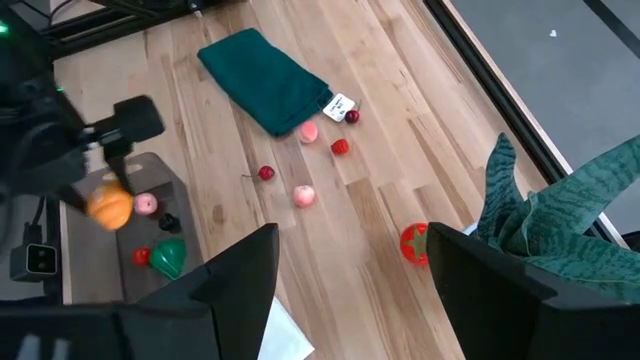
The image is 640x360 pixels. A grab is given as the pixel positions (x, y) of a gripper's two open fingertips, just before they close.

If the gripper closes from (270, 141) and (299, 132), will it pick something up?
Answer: No

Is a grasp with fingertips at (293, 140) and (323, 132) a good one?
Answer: Yes

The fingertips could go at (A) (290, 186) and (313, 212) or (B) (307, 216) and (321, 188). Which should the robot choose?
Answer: A

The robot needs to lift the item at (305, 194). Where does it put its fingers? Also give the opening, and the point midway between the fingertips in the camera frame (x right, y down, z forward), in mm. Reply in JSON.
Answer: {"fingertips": [[288, 205], [320, 190]], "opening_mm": 53, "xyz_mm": [-33, 26, 491]}

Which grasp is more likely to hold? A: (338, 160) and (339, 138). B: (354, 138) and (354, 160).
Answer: A

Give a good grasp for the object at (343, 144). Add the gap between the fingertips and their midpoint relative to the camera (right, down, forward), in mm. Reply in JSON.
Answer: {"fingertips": [[334, 138], [347, 161]], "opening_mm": 46, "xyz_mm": [24, -49, 516]}

